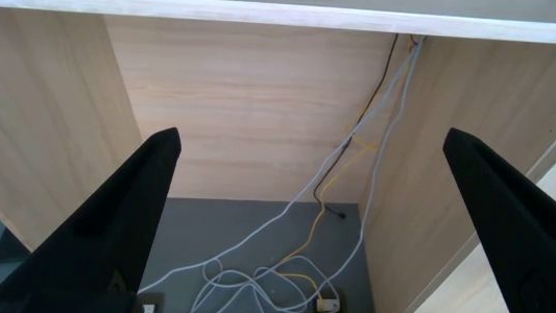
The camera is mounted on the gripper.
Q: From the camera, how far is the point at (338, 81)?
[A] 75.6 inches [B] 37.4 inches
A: B
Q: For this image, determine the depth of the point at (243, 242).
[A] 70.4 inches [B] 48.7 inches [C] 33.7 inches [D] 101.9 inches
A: B
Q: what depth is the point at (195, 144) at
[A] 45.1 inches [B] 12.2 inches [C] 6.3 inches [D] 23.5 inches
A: A
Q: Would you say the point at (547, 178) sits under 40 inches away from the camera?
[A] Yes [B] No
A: A
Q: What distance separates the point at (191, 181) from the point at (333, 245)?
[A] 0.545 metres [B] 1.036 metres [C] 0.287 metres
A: A
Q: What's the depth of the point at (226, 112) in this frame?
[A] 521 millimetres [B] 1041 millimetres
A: B
